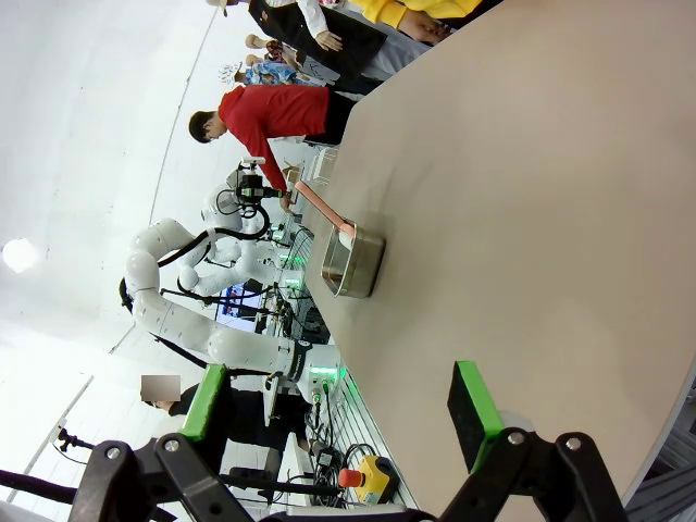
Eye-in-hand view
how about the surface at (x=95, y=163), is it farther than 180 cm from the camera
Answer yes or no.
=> Yes.
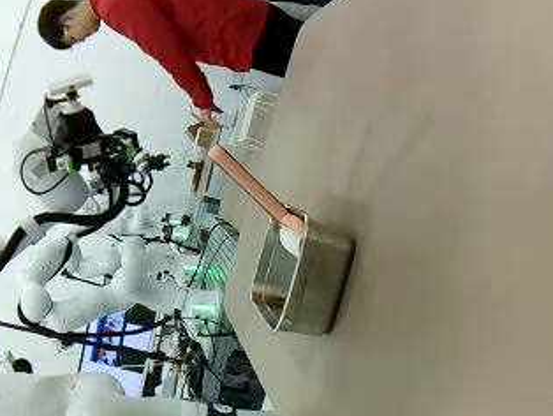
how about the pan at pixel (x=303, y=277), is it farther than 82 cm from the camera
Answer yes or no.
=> No.
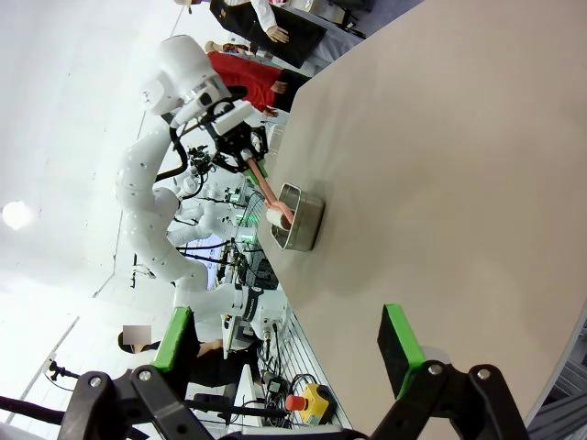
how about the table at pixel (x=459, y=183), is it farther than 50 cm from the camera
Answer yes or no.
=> No.
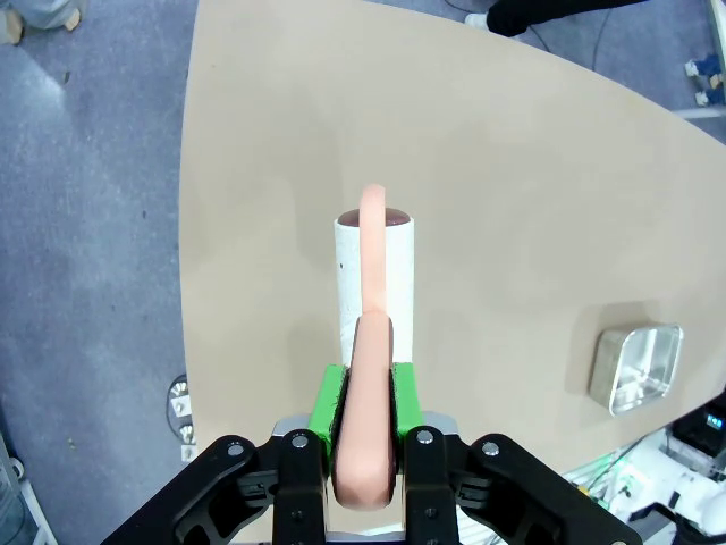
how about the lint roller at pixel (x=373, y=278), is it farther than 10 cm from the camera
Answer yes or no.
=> Yes.
